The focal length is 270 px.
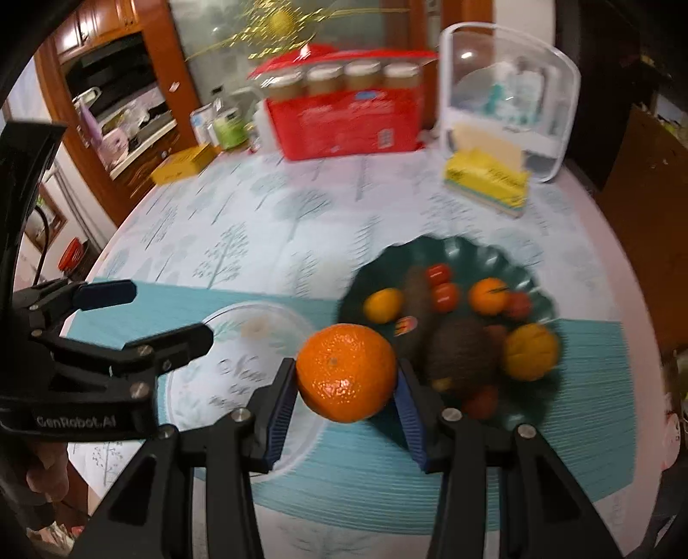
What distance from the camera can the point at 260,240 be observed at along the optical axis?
14.04 inches

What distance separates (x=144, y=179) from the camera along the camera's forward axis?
1092mm

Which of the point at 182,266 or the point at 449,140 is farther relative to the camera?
the point at 449,140

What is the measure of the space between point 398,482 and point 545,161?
56.1 cm

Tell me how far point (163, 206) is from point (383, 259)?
1.763 feet

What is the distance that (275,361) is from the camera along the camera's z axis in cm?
25.4

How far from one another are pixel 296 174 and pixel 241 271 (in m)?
0.236

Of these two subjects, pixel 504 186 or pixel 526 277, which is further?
pixel 504 186

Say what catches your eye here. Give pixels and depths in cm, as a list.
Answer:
- orange [347, 372]: 10.1 cm

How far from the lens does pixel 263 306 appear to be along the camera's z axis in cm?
29.4

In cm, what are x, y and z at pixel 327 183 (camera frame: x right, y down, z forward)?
(-2.9, -19.1, 41.9)

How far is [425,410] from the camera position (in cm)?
8.1

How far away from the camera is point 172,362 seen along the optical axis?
8.8 centimetres

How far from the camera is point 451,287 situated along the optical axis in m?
0.244

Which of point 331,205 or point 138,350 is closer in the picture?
point 138,350

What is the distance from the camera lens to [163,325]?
29.5 centimetres

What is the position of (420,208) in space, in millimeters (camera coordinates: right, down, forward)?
(110, -126, 357)

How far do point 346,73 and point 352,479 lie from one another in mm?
551
